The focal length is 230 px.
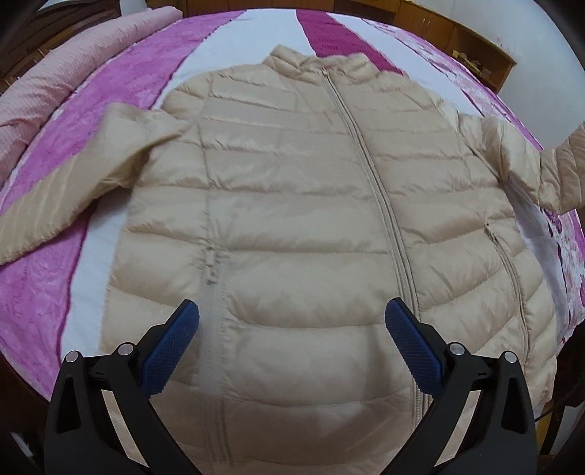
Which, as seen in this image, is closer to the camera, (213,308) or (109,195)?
(213,308)

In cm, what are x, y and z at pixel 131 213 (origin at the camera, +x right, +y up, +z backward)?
(-13.2, 2.2, -15.2)

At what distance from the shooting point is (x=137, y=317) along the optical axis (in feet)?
0.382

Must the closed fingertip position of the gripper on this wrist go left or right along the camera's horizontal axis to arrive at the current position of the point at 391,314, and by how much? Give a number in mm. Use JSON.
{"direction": "right", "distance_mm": 51}

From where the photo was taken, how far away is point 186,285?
13.1 cm

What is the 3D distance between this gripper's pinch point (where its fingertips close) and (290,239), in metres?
0.039

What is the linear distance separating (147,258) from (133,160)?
0.309 feet

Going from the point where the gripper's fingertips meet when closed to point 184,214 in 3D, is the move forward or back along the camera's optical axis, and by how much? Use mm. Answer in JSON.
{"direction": "forward", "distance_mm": 22}

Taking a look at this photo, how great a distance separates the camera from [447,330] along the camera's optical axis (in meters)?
0.117

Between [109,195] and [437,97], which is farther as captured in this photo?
[437,97]

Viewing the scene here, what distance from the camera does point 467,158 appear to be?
0.214 metres

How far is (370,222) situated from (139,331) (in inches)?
6.96

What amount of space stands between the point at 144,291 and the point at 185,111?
8.22 inches

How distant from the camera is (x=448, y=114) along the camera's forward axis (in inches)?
9.80

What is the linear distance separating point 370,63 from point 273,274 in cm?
36.8

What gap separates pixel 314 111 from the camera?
0.764ft

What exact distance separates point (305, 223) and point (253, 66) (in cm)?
27.8

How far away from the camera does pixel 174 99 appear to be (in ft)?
0.734

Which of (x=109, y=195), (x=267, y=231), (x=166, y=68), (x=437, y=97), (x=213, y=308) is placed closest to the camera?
(x=213, y=308)

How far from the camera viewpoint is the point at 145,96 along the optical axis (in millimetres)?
272

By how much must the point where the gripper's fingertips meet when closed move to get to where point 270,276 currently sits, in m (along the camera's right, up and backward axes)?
(-0.012, 0.012, -0.005)

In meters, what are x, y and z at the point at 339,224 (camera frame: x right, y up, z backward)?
(0.034, 0.011, -0.155)

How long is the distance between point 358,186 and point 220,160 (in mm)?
117

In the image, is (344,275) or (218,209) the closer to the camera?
(344,275)

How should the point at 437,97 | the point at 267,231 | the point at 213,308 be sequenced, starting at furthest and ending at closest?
the point at 437,97, the point at 267,231, the point at 213,308

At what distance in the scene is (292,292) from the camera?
0.428 ft

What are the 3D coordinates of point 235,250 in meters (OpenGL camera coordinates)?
(-0.036, -0.007, -0.145)
